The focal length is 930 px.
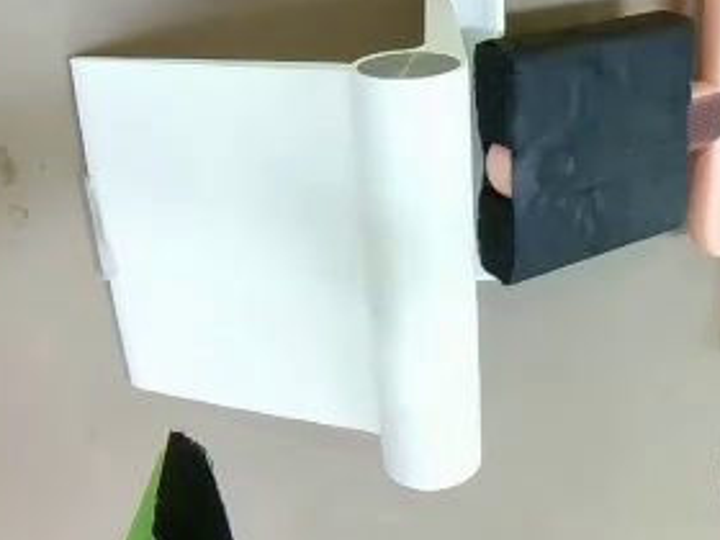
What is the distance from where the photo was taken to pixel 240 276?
244 millimetres

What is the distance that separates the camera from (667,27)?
0.29 metres

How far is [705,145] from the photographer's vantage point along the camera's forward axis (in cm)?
34.8

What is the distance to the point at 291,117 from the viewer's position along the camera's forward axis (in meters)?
0.22

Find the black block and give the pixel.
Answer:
[587,140]

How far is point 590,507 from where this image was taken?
438 millimetres

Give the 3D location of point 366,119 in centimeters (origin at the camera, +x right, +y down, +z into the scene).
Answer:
(0.1, -3.2, 19.4)

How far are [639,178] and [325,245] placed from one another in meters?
0.13

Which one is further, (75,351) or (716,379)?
(716,379)

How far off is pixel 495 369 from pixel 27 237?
0.19 m

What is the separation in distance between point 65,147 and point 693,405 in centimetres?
34.2

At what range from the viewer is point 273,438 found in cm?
32.1

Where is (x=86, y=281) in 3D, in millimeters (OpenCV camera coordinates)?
(-80, 4, 264)

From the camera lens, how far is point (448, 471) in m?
0.23

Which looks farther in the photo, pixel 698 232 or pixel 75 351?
pixel 698 232

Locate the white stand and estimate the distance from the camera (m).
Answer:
[273,248], 0.236 m

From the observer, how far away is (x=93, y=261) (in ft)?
0.86

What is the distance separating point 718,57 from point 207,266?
212 mm

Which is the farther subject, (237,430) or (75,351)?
(237,430)
